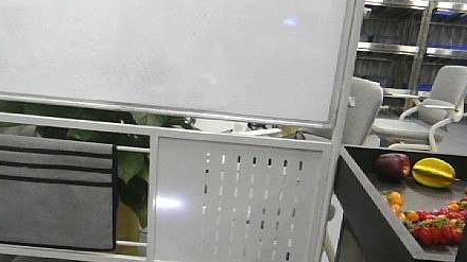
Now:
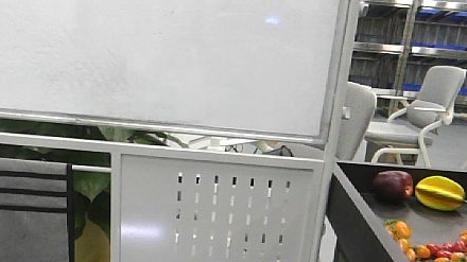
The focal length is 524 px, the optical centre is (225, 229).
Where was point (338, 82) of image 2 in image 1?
[344, 75]
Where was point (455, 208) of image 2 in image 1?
[446, 185]
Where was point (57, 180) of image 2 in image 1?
[105, 159]
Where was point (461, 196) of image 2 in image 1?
[451, 175]
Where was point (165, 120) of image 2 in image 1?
[196, 107]
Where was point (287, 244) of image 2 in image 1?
[299, 216]
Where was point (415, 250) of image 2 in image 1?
[405, 214]
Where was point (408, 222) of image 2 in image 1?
[402, 193]
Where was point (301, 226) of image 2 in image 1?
[312, 200]
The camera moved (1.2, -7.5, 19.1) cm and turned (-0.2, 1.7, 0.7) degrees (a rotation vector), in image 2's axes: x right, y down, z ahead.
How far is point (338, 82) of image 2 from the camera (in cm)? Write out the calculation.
Same point in image 1: (344, 75)
Lens distortion: small
With the camera's turn undone = (344, 75) rotated by (0.2, -1.7, -0.7) degrees = (326, 73)
Disparity in x = 326 - 338 = -12 px
Pixels from centre = 326 - 225 = 101 px
Depth = (focal length · move right - pixels from centre · move ahead) / disparity = (524 · 1.2 - 101 · 19.1) / (-12) = (628.8 - 1929.1) / (-12) = -1300.3 / (-12) = 108.4 cm
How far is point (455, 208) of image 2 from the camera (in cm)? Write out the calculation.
Same point in image 1: (446, 185)
Lens distortion: small
With the camera's turn undone = (446, 185) rotated by (0.2, -1.7, -0.7) degrees = (427, 181)
Disparity in x = 427 - 455 = -28 px
Pixels from centre = 427 - 225 = 202 px
Depth = (focal length · move right - pixels from centre · move ahead) / disparity = (524 · 1.2 - 202 · 19.1) / (-28) = (628.8 - 3858.2) / (-28) = -3229.4 / (-28) = 115.3 cm
